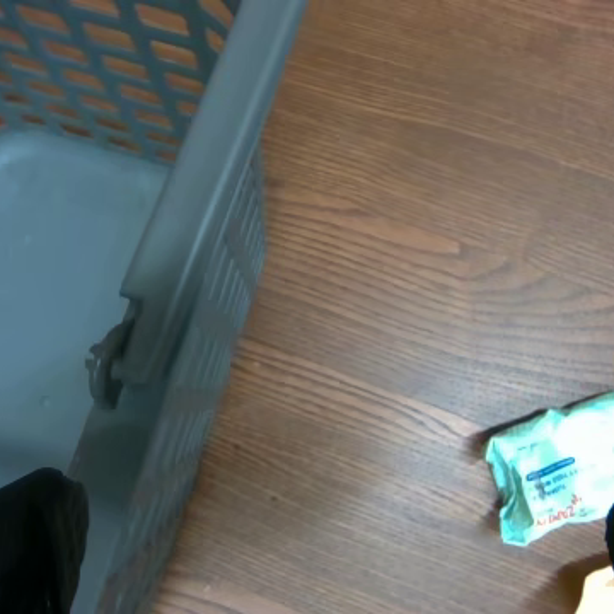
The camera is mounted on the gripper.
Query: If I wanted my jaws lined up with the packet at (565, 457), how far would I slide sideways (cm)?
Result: Right by 15 cm
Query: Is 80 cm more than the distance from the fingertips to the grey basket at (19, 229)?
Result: Yep
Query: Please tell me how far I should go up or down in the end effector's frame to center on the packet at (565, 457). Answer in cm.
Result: Down by 18 cm
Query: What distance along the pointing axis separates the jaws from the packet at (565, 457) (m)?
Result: 0.22 m
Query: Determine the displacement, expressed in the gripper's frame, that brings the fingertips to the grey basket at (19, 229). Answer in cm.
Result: Left by 23 cm, down by 5 cm, forward by 31 cm
